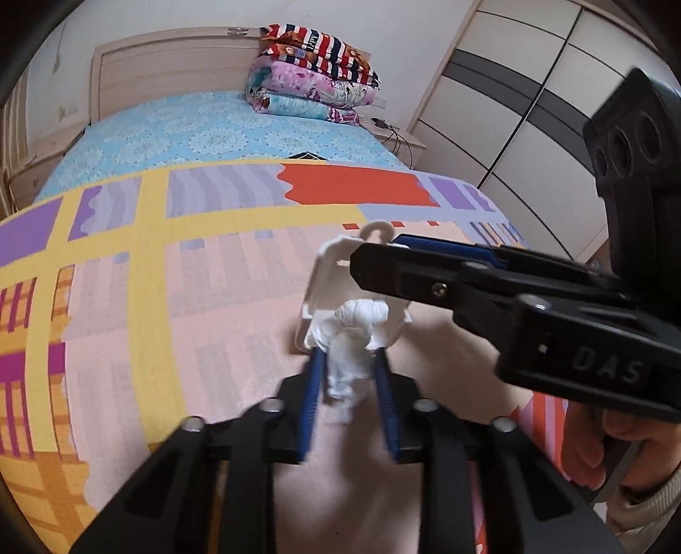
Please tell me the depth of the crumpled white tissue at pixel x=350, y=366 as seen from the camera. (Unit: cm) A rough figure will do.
12 centimeters.
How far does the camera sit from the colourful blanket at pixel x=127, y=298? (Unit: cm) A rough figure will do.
11 centimeters.
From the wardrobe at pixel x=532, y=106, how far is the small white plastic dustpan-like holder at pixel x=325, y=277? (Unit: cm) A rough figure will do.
192 centimeters.
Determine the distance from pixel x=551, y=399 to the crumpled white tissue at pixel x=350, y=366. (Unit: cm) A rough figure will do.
21 centimeters.
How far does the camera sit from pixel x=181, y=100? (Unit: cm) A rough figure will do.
94 centimeters.
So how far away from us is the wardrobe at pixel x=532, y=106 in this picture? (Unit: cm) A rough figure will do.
104 centimeters.
